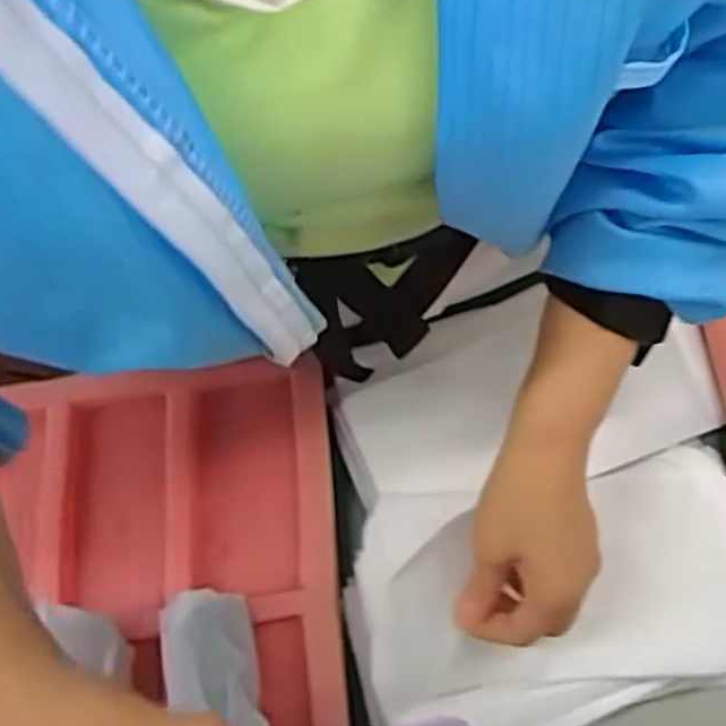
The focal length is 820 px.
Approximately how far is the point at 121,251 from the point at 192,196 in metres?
0.04

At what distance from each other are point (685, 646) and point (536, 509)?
15.8cm

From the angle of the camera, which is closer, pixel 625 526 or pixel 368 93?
pixel 368 93

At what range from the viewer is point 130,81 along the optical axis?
0.21m

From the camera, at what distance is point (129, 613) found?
22.07 inches

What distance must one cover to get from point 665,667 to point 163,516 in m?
0.34

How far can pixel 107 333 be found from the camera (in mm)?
299

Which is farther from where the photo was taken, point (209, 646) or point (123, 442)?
point (123, 442)

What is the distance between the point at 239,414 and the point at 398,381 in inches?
4.46

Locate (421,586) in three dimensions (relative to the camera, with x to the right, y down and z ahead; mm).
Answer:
(35, 119, 451)

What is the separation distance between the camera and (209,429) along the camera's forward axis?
59.5cm

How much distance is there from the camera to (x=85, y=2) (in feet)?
0.64

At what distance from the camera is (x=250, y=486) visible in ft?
1.91

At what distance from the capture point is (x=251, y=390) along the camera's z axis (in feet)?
1.97

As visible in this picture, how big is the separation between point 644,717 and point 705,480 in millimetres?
156

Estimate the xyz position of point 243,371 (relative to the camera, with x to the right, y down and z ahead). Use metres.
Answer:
(-0.077, 0.005, 0.602)

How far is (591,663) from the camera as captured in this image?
48.2cm

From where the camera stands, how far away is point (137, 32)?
204mm

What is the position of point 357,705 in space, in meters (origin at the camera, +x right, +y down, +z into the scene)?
(0.002, 0.205, 0.518)

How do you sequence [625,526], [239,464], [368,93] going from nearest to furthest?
[368,93], [625,526], [239,464]

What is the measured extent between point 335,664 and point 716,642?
230mm

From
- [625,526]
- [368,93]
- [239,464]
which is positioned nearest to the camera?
[368,93]
